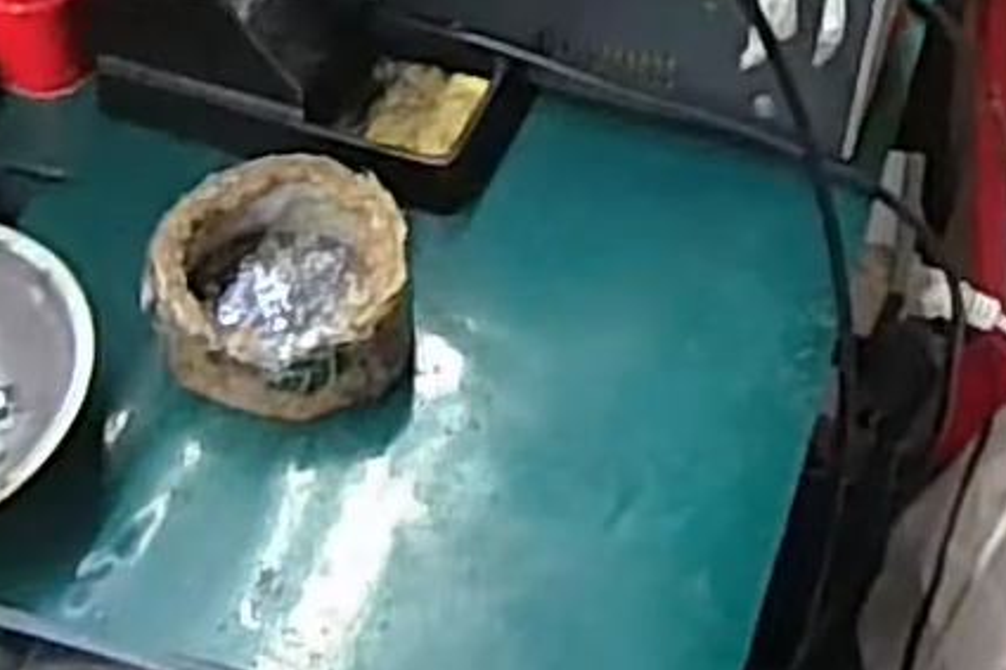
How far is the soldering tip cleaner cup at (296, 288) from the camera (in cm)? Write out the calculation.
Endpoints: (143, 288), (413, 288)
True span ≈ 9.0 cm
Span in pixels = 413 - 143 = 270 px
Focal length ≈ 1510 px
Depth = focal length · true span / span in pixels = 1510 · 9.0 / 270 = 50.3 cm
